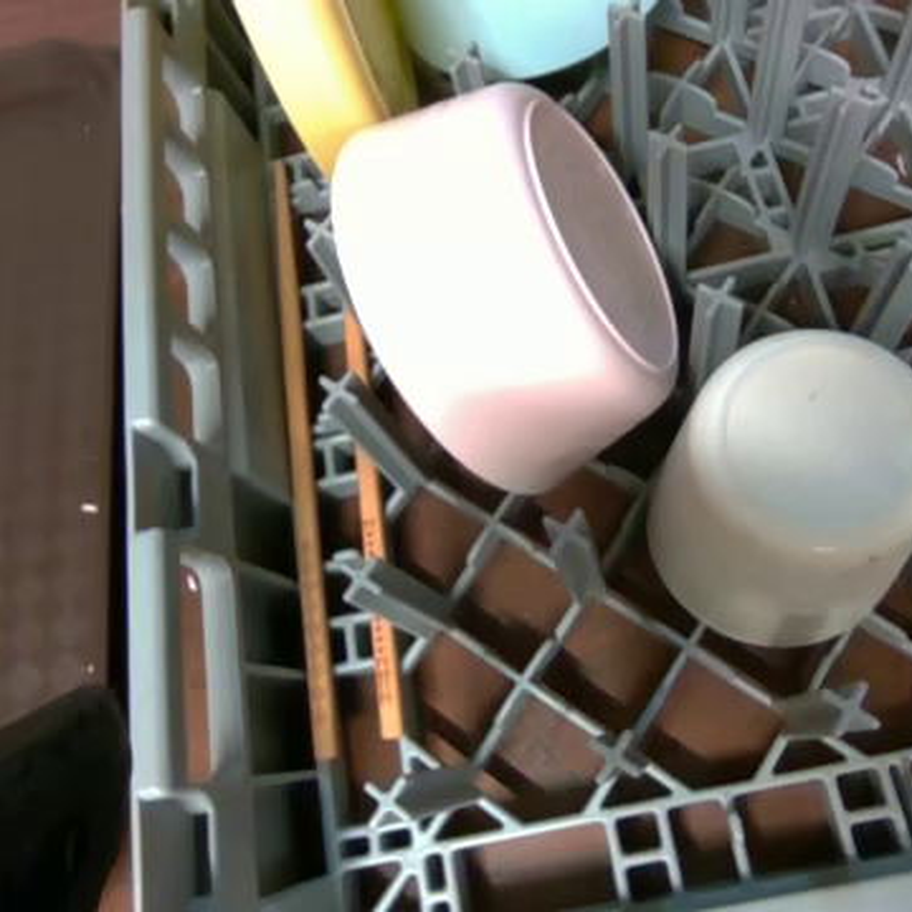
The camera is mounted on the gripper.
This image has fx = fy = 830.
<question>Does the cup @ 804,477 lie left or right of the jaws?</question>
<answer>right</answer>
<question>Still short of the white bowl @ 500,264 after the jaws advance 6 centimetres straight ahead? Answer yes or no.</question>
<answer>yes</answer>
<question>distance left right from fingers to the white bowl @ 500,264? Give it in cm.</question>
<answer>left 0.5</answer>
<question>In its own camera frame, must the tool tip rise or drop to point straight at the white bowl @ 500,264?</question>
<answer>up</answer>
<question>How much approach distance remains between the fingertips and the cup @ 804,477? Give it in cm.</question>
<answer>9.1</answer>
